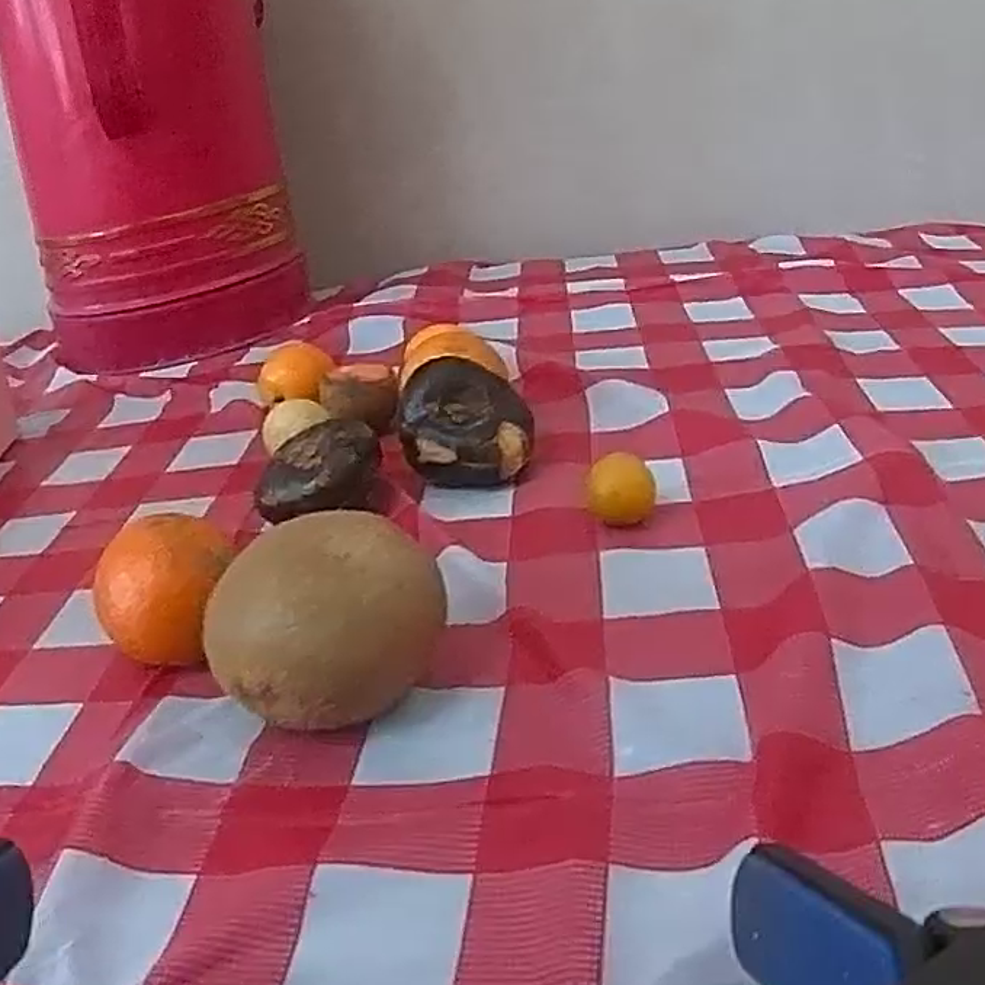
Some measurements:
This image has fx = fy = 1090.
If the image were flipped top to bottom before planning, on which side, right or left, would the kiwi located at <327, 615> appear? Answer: left
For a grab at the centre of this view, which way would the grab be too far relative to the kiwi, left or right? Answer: right
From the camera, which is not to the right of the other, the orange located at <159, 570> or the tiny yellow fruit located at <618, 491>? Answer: the orange
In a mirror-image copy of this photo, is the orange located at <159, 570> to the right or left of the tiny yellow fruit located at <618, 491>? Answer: right
